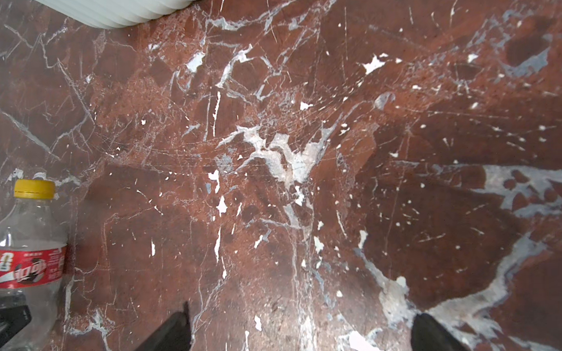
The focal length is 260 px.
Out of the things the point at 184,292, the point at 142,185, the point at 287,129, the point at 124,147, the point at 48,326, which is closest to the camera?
the point at 287,129

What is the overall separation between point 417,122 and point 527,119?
0.049 metres

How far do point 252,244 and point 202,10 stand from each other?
0.198m

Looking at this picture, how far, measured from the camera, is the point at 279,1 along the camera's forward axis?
20.0 cm

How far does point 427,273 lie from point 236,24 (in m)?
0.216

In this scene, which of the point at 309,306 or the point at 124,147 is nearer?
the point at 309,306

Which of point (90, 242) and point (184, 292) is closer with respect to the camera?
point (184, 292)

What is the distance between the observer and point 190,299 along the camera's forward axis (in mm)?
213

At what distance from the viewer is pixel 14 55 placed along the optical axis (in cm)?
44.3

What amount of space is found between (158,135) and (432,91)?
22.5 cm

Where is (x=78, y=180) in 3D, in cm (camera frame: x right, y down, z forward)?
(-22.5, 0.5, 31.2)

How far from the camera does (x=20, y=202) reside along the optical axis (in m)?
0.281

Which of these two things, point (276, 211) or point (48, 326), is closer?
point (276, 211)

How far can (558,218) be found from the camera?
0.112 meters

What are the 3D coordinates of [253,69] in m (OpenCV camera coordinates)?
(-0.020, -0.077, 0.206)

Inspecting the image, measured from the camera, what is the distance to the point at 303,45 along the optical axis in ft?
0.612

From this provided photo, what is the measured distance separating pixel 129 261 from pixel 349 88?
23.8 cm

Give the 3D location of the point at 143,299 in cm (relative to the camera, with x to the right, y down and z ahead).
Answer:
(-11.8, 10.0, 23.9)

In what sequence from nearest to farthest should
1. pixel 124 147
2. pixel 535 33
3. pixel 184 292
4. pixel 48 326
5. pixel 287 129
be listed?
pixel 535 33, pixel 287 129, pixel 184 292, pixel 124 147, pixel 48 326

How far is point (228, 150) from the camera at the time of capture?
0.690 ft

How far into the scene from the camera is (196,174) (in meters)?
0.224

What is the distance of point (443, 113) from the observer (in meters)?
0.139

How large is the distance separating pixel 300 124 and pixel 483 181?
0.109 m
